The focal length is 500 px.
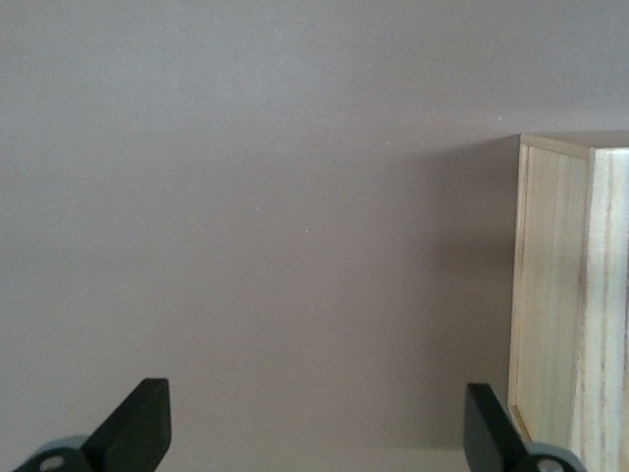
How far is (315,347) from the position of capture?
649 millimetres

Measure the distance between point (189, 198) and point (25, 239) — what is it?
0.755ft

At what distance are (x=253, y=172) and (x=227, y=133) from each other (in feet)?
0.179

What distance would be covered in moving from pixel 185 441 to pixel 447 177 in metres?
0.501

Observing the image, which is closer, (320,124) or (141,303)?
(320,124)

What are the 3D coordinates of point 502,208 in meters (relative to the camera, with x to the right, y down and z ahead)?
(0.221, -0.032, 0.574)

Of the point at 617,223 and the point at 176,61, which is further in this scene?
the point at 176,61

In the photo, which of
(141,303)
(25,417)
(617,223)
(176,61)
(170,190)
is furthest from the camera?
(25,417)

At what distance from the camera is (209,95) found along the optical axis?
23.31 inches

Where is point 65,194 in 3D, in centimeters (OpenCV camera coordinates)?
(-31.2, -5.2, 64.8)

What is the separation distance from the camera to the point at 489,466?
0.123 meters

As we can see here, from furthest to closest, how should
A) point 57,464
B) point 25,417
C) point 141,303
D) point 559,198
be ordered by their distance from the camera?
point 25,417
point 141,303
point 559,198
point 57,464

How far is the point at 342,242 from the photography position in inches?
24.08

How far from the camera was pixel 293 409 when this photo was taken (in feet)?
2.213

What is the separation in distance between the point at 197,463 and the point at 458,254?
0.463 metres

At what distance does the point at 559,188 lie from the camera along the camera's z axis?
0.424 meters

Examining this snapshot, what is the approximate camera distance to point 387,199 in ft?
1.939

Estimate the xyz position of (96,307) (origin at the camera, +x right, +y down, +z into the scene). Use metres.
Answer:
(-0.285, 0.093, 0.679)

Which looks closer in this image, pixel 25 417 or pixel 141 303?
pixel 141 303

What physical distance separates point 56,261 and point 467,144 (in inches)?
21.24

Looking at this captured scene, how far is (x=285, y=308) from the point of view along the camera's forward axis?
2.107ft

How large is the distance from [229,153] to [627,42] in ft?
1.518

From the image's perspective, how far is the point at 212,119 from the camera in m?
0.599
